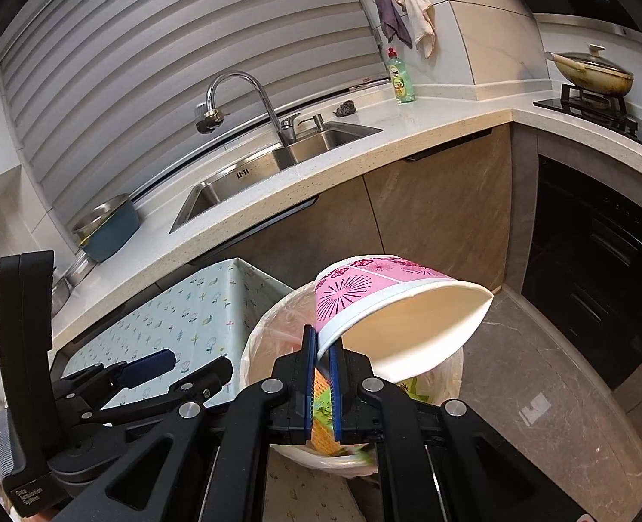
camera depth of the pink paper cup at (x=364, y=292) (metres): 0.119
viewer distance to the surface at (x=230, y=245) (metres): 0.507
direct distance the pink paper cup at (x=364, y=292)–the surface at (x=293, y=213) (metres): 0.413
